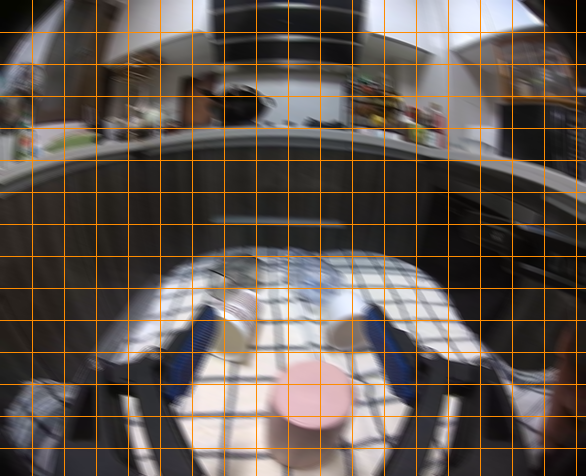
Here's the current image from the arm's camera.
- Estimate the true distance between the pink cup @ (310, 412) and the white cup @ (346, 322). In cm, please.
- Straight line: 16.5 cm.
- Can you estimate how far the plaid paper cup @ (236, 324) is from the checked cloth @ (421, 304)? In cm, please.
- Straight line: 34.3 cm.
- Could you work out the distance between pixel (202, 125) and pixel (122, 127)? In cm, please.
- My estimate is 61.6 cm.
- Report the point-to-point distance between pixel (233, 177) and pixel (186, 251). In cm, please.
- Roughly 45.7 cm.
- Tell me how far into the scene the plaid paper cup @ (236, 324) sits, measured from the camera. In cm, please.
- I'd say 24.2 cm.
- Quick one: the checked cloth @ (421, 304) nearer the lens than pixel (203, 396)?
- no
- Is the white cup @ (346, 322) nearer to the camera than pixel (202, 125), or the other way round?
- The white cup @ (346, 322) is in front.
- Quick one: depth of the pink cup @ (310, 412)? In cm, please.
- It's 11.1 cm away.
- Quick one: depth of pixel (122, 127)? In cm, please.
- Its depth is about 107.7 cm.
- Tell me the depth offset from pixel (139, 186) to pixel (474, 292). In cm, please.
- Estimated -32.3 cm.
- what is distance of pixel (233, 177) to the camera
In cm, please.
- I'd estimate 90.6 cm.
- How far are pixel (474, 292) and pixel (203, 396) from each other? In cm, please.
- About 82.6 cm apart.
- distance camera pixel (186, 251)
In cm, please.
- It's about 105.9 cm away.
